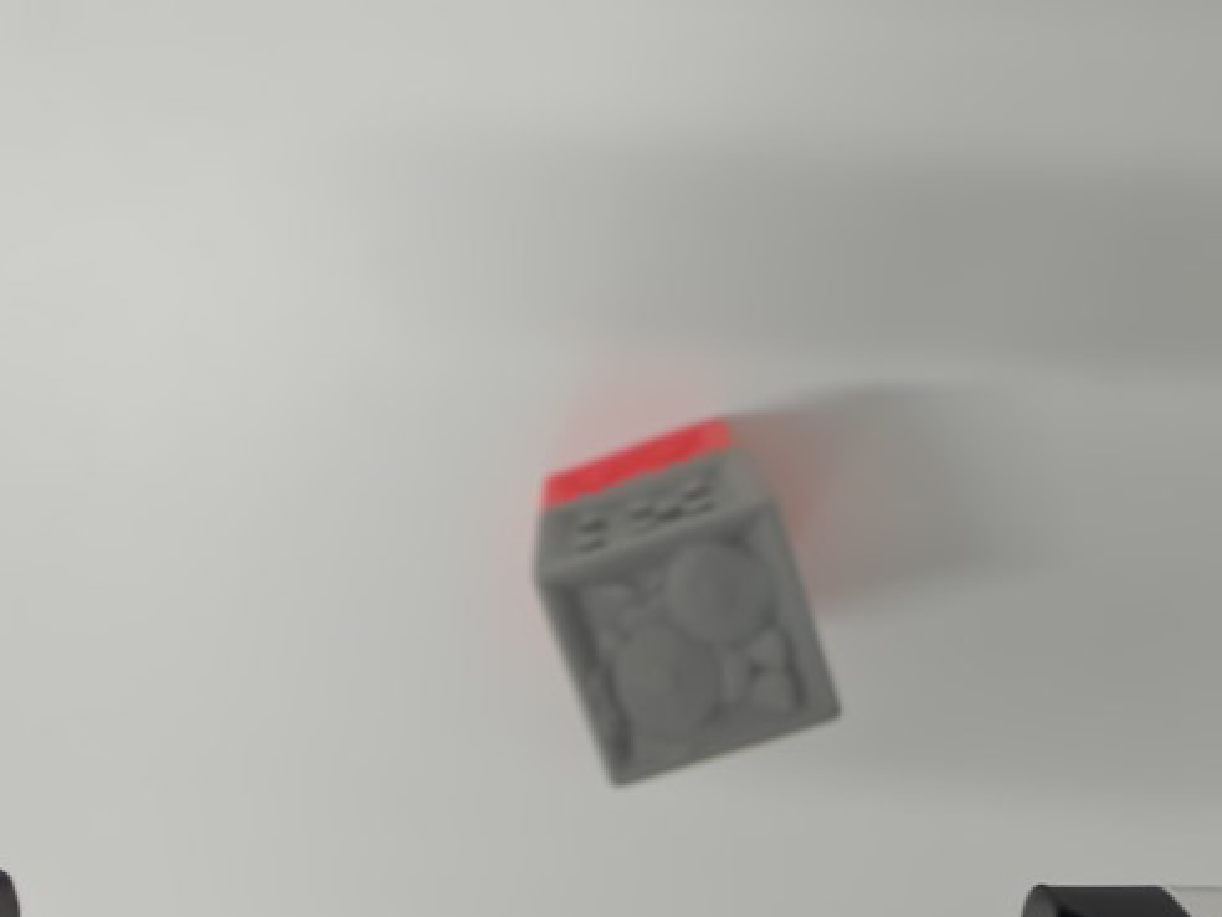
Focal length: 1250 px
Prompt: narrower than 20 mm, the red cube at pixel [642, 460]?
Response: no

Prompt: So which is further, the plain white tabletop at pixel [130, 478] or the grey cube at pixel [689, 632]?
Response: the plain white tabletop

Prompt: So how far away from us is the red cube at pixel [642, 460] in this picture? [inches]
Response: 14 in

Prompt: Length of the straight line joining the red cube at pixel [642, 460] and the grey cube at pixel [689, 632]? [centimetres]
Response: 9 cm

